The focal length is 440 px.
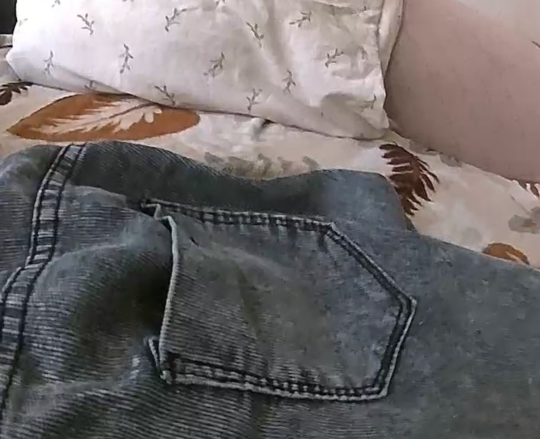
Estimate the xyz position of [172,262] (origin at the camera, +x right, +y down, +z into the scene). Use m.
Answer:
(-0.033, 0.014, 0.148)

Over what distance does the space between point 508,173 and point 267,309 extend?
535 mm

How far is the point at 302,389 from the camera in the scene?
0.134 metres

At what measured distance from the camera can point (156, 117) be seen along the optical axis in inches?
14.24

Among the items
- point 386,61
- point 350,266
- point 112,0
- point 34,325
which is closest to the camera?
point 34,325

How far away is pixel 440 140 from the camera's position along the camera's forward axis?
20.84 inches

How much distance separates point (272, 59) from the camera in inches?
15.08

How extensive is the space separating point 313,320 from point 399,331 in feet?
0.123

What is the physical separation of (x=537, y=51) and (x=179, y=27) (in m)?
0.541

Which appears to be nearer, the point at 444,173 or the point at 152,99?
the point at 152,99

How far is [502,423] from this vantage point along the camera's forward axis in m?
0.143

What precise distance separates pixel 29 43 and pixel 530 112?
23.68 inches

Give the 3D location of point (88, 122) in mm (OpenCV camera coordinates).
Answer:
(-143, -86, 331)

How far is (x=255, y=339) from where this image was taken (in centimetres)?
14.0

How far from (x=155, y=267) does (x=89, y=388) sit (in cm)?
4.9

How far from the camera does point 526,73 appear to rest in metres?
0.531

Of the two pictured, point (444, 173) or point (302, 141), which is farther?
point (444, 173)

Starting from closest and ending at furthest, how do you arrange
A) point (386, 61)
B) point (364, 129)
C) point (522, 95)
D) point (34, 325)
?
point (34, 325), point (364, 129), point (386, 61), point (522, 95)

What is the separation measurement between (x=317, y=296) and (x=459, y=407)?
0.235ft

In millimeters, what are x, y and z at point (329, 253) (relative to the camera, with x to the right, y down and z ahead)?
(26, 15, 196)

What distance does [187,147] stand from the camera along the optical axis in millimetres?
329

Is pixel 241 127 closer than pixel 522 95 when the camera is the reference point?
Yes

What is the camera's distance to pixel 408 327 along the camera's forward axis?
0.172 metres
